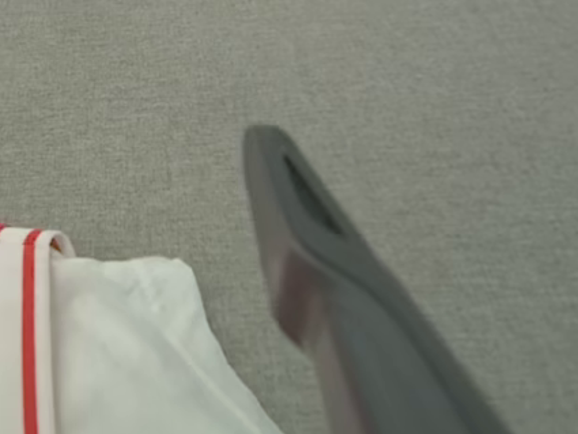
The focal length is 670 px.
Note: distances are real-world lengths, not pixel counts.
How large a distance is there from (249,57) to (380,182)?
90 millimetres

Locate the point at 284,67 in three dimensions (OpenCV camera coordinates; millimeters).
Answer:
(-1, -70, 317)

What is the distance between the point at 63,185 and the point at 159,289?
0.07 m

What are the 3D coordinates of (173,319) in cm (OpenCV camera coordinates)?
(-3.7, 3.2, 21.7)

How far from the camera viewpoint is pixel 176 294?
0.22m

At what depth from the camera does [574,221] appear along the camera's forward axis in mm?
277

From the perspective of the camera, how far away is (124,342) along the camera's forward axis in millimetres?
199

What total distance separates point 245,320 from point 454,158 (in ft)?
0.37

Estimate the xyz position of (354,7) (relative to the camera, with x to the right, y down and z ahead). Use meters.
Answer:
(0.034, -0.109, 0.354)

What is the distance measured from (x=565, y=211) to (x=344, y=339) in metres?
0.22

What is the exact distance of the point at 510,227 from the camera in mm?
271

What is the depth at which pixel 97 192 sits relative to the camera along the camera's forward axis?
0.26 meters

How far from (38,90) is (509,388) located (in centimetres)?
21.8

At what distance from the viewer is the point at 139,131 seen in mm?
282

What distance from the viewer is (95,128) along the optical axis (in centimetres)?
28.1

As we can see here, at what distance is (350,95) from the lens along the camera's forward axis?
1.012 ft

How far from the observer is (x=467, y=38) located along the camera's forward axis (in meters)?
0.34

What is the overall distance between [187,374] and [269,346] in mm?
35
